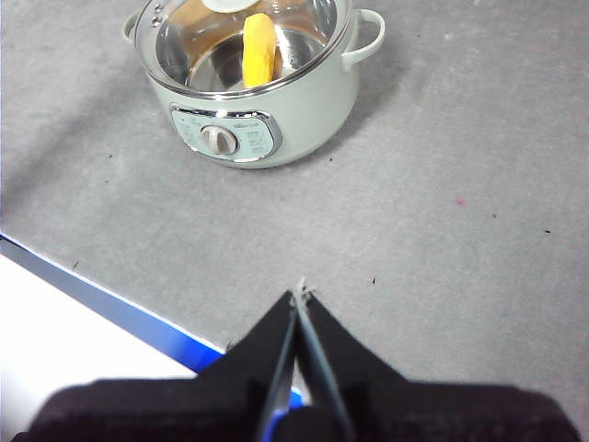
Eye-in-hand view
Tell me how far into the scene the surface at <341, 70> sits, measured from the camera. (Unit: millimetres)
441 mm
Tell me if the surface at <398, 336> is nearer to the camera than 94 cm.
yes
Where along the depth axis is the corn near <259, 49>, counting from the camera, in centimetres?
49.8 cm
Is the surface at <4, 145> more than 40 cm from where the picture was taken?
yes
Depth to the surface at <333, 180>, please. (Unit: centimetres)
49.6 cm
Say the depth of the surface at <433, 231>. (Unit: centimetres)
44.7 cm
